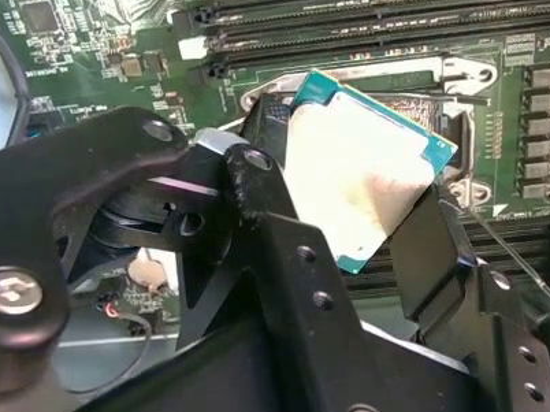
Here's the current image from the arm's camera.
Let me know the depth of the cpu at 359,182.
14.6 cm

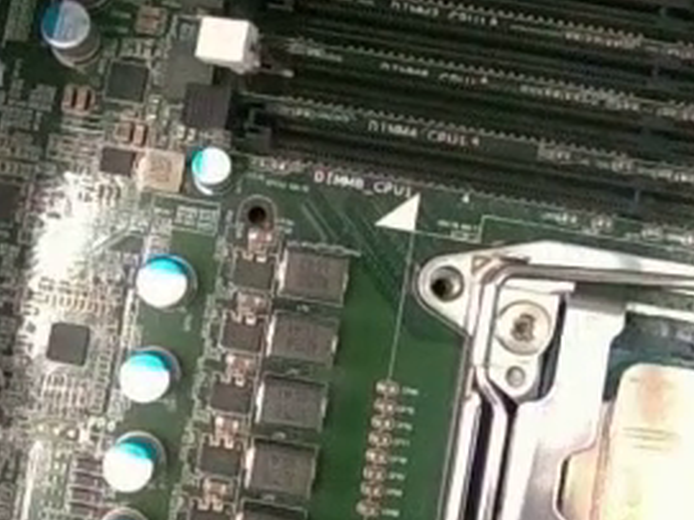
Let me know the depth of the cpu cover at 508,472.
16.1 cm

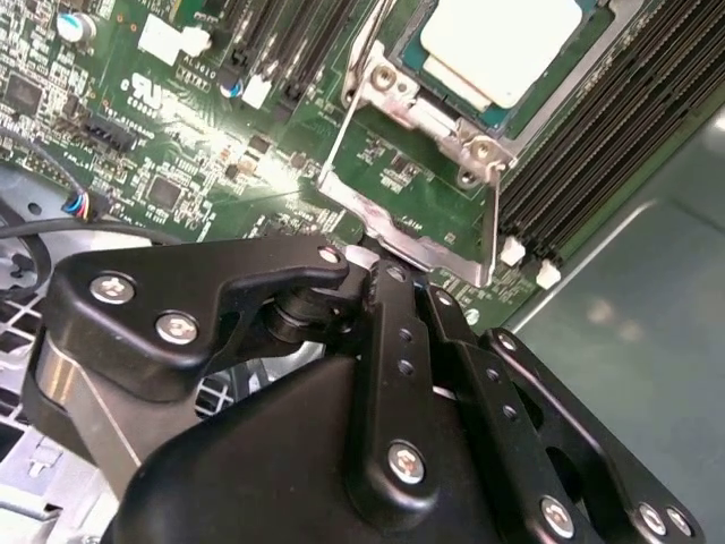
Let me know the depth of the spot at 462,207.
18.9 cm

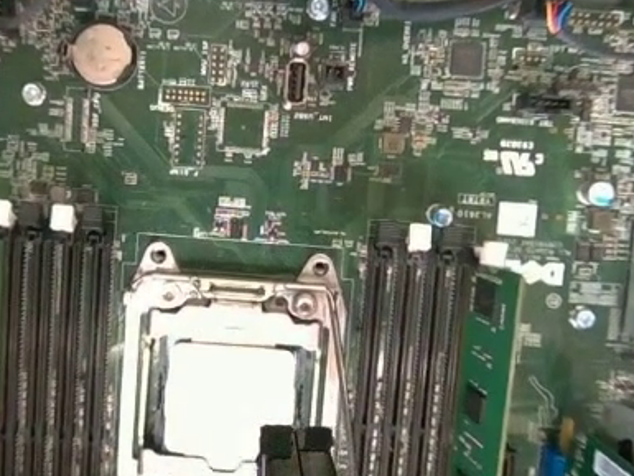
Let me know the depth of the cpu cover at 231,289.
22.1 cm

